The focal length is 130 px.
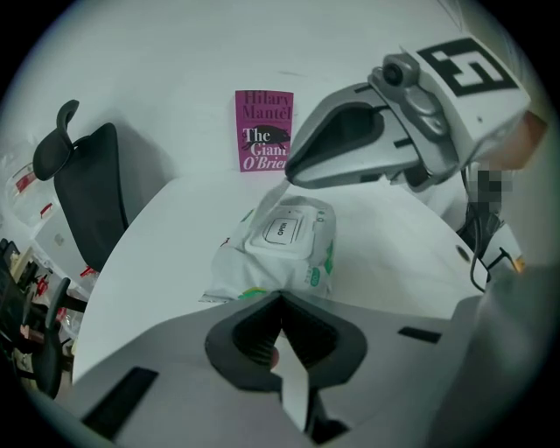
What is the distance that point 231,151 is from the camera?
398 millimetres

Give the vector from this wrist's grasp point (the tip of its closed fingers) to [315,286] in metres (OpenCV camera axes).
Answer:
(0.028, 0.010, 0.016)

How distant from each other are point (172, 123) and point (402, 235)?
731mm

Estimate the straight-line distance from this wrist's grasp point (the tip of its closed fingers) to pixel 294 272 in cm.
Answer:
1.4

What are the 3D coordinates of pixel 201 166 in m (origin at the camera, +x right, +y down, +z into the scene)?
(-0.276, -0.207, 0.404)

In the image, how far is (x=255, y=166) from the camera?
0.424 m

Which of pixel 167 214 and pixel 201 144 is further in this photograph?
pixel 201 144

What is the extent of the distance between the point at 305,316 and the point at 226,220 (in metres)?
0.215

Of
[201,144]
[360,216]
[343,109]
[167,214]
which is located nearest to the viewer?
[343,109]

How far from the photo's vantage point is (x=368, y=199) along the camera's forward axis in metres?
0.356

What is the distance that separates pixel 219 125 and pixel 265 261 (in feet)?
1.450

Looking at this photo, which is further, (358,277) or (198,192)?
(198,192)

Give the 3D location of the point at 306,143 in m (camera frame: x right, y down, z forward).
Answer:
(0.026, -0.080, 0.115)

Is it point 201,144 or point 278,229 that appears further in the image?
point 201,144

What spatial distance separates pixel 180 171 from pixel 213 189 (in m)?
0.212

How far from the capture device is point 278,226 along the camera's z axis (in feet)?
0.507

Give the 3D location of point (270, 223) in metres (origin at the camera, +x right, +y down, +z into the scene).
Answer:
(-0.011, -0.002, 0.157)

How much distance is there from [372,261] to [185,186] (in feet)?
1.665

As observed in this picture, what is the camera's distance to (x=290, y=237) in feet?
0.468

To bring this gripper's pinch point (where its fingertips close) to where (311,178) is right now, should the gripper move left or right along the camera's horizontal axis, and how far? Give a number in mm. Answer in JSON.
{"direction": "right", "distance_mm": 20}

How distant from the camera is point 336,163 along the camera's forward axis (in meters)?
0.097

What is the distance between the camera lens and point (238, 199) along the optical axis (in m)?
0.299

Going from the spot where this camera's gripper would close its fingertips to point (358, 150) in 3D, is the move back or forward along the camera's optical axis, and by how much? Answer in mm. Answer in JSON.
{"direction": "back", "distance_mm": 24}

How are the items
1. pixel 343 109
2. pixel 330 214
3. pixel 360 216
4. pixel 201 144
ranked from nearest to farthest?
pixel 343 109
pixel 330 214
pixel 360 216
pixel 201 144

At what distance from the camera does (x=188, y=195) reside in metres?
0.303

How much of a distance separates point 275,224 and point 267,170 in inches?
13.56

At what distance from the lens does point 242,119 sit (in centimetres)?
31.9
